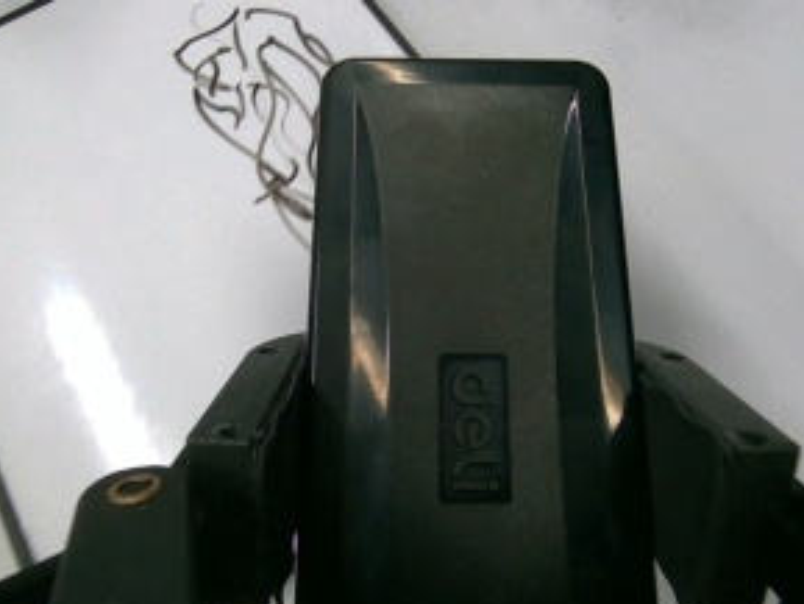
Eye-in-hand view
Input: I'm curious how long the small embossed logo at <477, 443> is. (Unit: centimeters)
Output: 1.8
